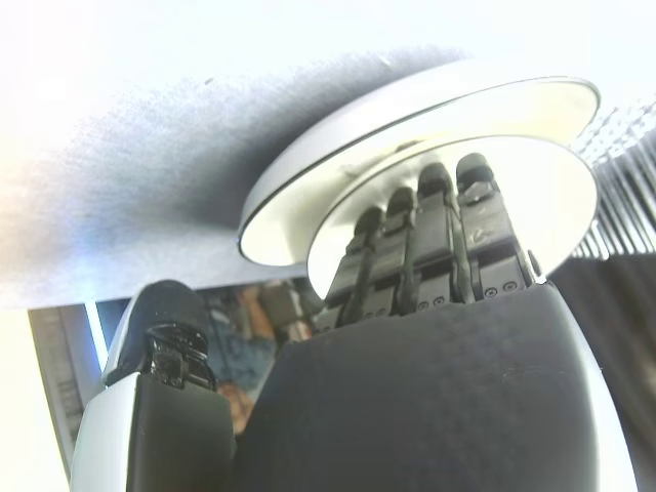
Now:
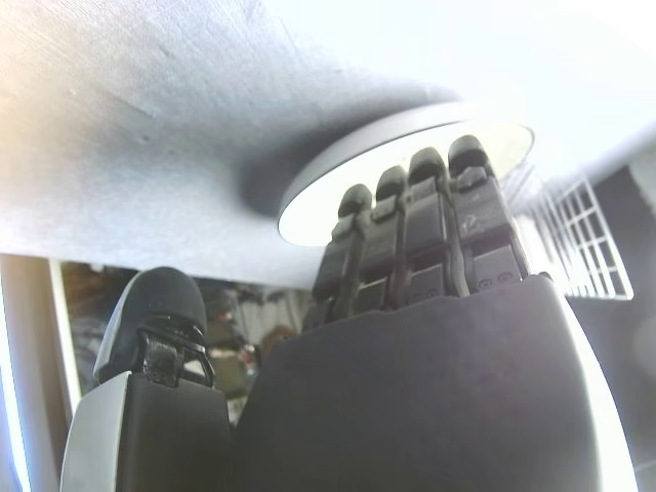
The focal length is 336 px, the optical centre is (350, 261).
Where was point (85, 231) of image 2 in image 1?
[89, 290]
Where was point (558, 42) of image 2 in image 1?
out of view
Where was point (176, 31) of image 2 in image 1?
out of view
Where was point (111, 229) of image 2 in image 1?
[113, 283]
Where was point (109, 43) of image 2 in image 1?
out of view
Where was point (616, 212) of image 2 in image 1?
out of view
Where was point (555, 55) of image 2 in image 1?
out of view
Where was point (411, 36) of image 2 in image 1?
out of view
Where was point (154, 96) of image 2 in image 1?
[5, 185]
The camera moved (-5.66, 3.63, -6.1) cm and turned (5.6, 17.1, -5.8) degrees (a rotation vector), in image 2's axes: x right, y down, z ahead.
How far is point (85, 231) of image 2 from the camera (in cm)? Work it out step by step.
In image 1: (89, 290)
Lens distortion: small
Without the rotation = (89, 290) rotated by (-5.6, -17.1, 5.8) degrees = (-139, 298)
Parallax in x = -139 - 85 = -224 px
Pixels from centre = -139 - 350 = -489 px
Depth = (focal length × move right - pixels from centre × move ahead) / parallax = (336 × (-5.66) - (-489) × (-6.1)) / (-224) = (-1901.76 - 2982.9) / (-224) = -4884.66 / (-224) = 21.8 cm
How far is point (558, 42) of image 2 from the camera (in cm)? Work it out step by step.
In image 1: out of view, so can't triangulate
Depth by eye ≈ 17.7 cm
